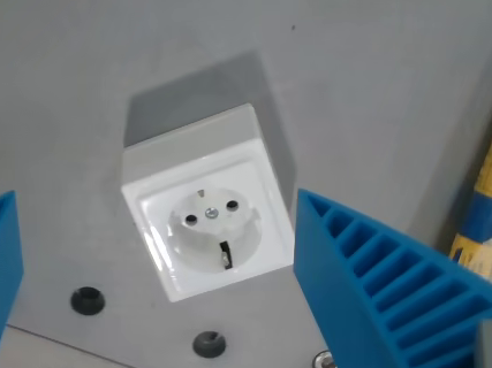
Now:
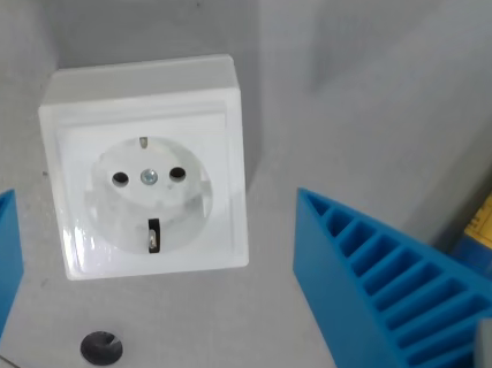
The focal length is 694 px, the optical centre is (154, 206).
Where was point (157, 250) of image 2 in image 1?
[230, 266]
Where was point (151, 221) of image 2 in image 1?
[222, 244]
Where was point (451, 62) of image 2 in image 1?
[425, 64]
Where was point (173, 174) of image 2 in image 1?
[229, 206]
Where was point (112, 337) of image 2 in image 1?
[215, 334]
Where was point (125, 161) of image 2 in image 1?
[191, 207]
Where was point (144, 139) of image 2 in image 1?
[201, 191]
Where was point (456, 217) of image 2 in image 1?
[466, 179]
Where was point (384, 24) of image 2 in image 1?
[363, 51]
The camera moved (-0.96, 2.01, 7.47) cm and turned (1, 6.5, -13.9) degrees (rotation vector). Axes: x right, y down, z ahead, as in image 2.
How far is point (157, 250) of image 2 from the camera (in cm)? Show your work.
Same point in image 1: (230, 266)
Lens distortion: small
Corrected for the turn = (230, 266) rotated by (-1, -6.5, 13.9) degrees = (134, 285)
Disparity in y = 285 − 250 = 35 px
Pixels from centre = 285 − 206 = 79 px
Depth = (focal length × move down − pixels from centre × move ahead) ÷ disparity = (694 × 2.01 − 79 × 7.47) ÷ 35 = (1394.94 − 590.13) ÷ 35 = 804.81 ÷ 35 = 23.0 cm
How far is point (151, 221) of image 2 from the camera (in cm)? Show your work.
Same point in image 1: (222, 244)
Lens distortion: small
Corrected for the turn = (222, 244) rotated by (-1, -6.5, 13.9) degrees = (131, 262)
Disparity in y = 262 − 221 = 41 px
Pixels from centre = 262 − 206 = 56 px
Depth = (focal length × move down − pixels from centre × move ahead) ÷ disparity = (694 × 2.01 − 56 × 7.47) ÷ 41 = (1394.94 − 418.32) ÷ 41 = 976.62 ÷ 41 = 23.8 cm
